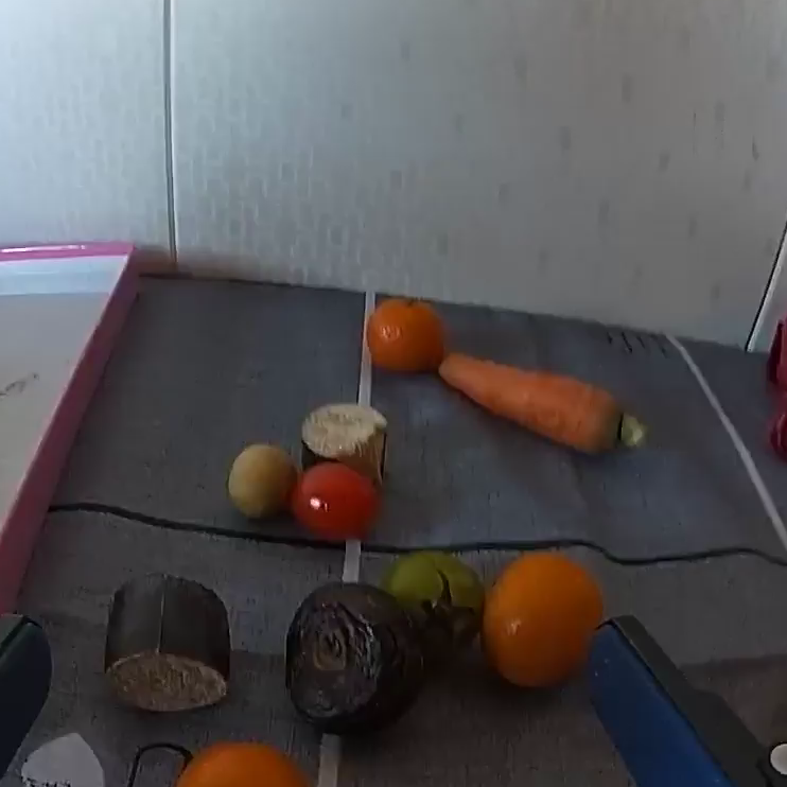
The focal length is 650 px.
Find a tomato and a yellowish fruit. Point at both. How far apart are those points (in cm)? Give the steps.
Tomato: pixel (334, 500), depth ≈ 22.1 cm
Yellowish fruit: pixel (263, 478), depth ≈ 22.8 cm
Offset across the image ≈ 2.6 cm
Depth offset = 22.8 - 22.1 = 0.7 cm
Total distance = √(offset across the image² + depth offset²) = √(2.6² + 0.7²) = 2.7 cm
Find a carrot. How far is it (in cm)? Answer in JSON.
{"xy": [539, 402], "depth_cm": 27.4}
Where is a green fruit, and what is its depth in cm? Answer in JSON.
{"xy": [430, 579], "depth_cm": 18.0}
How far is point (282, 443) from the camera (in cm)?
27.2
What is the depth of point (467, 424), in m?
0.29
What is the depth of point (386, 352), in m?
0.31
